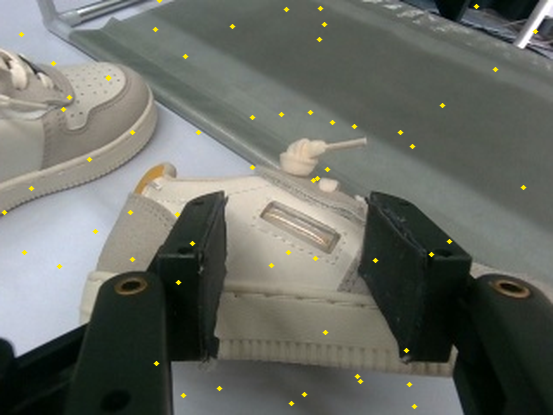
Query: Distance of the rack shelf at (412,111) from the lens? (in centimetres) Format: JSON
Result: {"value_cm": 27.2}
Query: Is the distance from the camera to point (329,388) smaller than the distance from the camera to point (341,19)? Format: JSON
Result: {"value": true}
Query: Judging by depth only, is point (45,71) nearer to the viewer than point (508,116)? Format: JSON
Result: {"value": true}
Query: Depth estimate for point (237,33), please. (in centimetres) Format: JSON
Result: {"value_cm": 31.7}
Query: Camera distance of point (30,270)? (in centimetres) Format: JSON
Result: {"value_cm": 17.0}
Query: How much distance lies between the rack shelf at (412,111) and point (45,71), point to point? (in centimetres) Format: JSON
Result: {"value_cm": 23.1}
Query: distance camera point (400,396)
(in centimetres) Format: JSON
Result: {"value_cm": 15.5}
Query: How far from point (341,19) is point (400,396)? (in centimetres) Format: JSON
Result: {"value_cm": 31.8}
